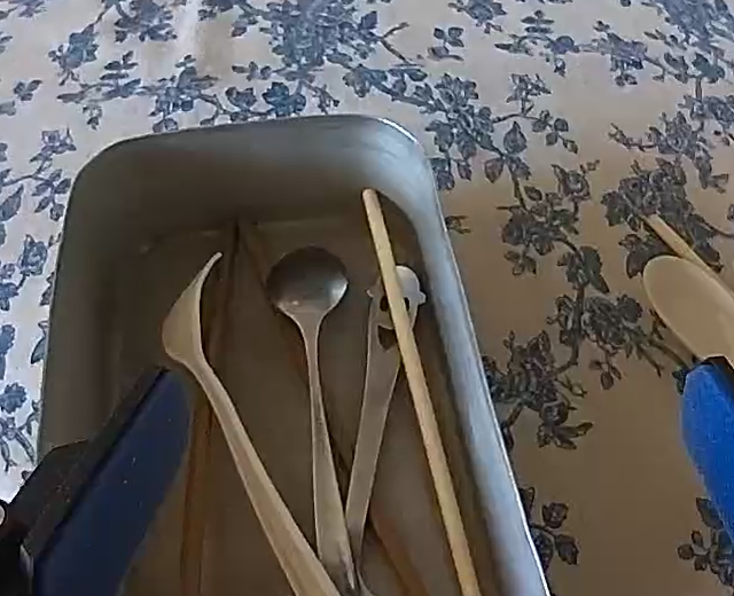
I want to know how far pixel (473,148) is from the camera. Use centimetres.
31.1
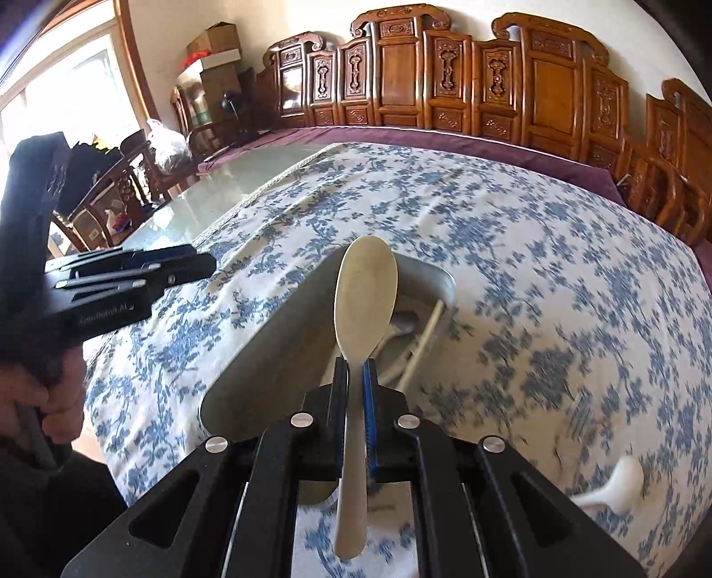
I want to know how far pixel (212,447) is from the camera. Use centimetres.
6.3
